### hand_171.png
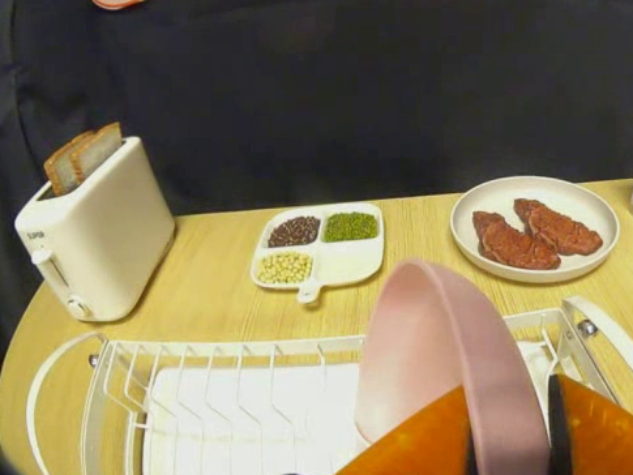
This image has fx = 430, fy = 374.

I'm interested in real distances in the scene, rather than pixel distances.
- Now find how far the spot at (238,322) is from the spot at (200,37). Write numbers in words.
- forty-six centimetres
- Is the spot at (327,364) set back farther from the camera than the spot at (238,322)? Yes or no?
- no
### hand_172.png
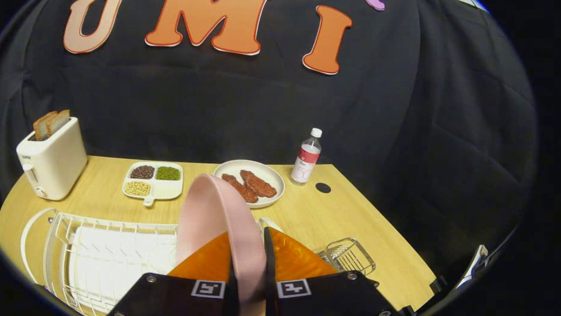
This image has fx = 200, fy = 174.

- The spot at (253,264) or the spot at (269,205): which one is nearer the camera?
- the spot at (253,264)
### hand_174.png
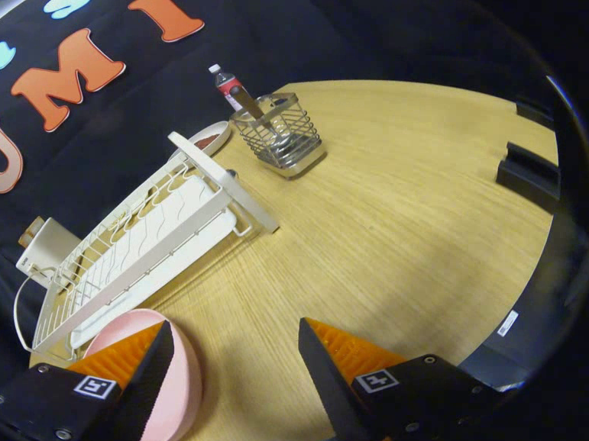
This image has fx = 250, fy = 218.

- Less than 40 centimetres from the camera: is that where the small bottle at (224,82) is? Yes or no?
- no
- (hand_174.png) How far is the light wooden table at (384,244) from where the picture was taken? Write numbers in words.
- twenty-one centimetres
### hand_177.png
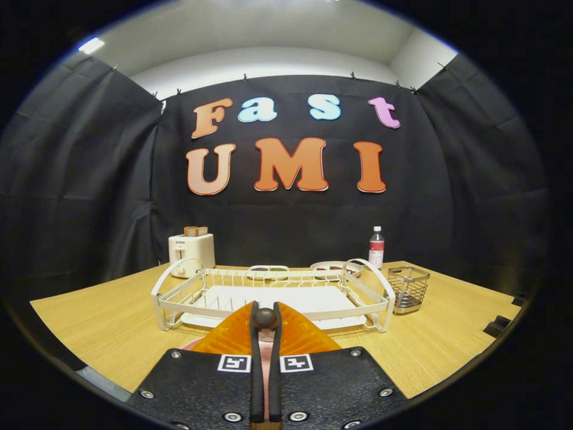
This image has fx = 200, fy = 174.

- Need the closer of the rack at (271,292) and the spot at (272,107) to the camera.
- the rack at (271,292)
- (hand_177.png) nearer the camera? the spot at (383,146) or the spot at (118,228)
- the spot at (118,228)
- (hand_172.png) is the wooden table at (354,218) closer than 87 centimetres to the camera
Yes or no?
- yes
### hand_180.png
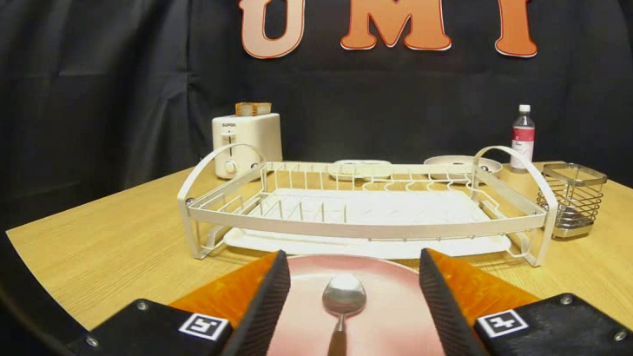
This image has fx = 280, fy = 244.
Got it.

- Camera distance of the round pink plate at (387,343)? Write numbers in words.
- seventeen centimetres
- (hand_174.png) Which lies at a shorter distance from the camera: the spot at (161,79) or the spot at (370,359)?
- the spot at (370,359)
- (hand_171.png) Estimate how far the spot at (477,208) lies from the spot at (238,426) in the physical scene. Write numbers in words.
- forty centimetres
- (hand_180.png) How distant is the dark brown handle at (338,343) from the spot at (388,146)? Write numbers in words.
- seventy-seven centimetres
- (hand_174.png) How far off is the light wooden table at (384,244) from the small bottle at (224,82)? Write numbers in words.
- fifty-six centimetres
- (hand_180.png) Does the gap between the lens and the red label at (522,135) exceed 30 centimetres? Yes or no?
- yes
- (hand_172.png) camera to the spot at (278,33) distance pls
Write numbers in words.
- forty-nine centimetres
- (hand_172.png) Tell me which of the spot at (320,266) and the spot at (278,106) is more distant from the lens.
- the spot at (278,106)
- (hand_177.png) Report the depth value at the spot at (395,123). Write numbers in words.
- eighty-nine centimetres
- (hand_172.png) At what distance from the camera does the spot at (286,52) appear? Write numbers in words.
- fifty-four centimetres
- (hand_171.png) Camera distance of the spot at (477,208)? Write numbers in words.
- fifty-one centimetres
